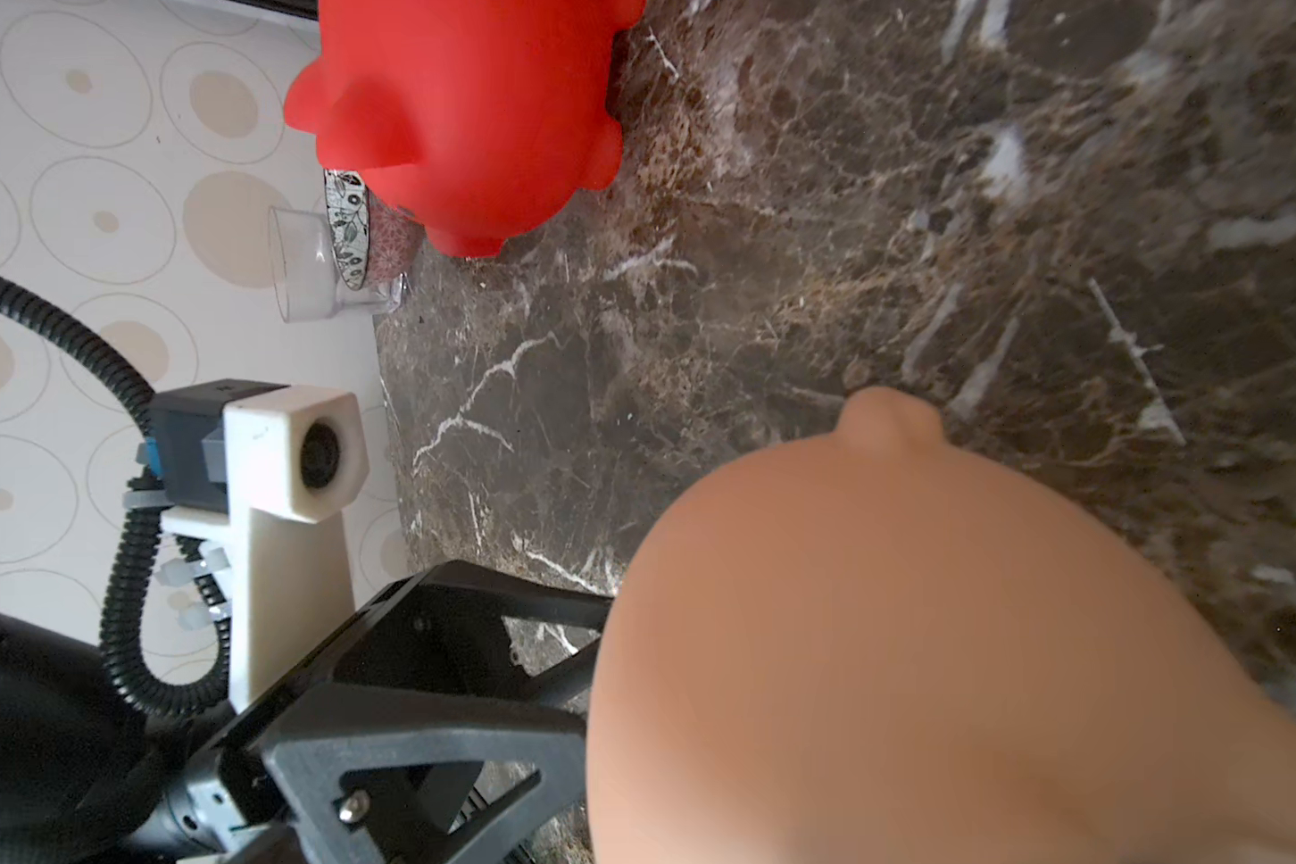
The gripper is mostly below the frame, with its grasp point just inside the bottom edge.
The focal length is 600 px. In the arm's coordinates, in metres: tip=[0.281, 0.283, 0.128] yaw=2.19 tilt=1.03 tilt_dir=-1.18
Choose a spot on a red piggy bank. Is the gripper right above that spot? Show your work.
Red piggy bank: pixel (449, 96)
Where the gripper would land: (613, 848)
Gap right in the picture ≈ -0.146 m
Gap up in the picture ≈ 0.143 m
Picture right, in the arm's axes = (cos(yaw), sin(yaw)) = (cos(2.19), sin(2.19)) = (-0.580, 0.814)
Picture up, in the arm's axes = (-sin(yaw), cos(yaw)) = (-0.814, -0.580)
Move = gap right × picture right + gap up × picture up = -0.146 × (-0.580, 0.814) + 0.143 × (-0.814, -0.580) = (-0.032, -0.202) m
New position = tip + move = (0.281, 0.283) + (-0.032, -0.202) = (0.249, 0.081) m
Length of the move = √((-0.032)² + (-0.202)²) = 0.205 m
Lined up (within 0.02 m)? 0.205 ≥ 0.02, so no
